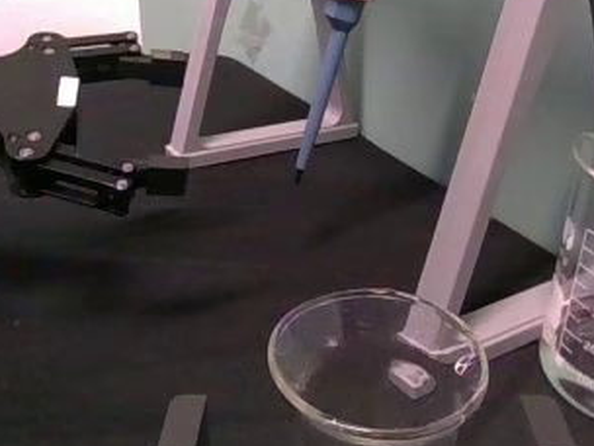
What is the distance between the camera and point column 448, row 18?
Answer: About 21.0 in from the camera.
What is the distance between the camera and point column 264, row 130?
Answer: About 24.7 in from the camera.
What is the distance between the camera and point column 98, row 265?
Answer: About 17.9 in from the camera.
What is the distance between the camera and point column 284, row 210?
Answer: About 20.9 in from the camera.
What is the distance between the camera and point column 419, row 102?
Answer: About 22.9 in from the camera.
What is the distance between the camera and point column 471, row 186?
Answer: About 13.4 in from the camera.
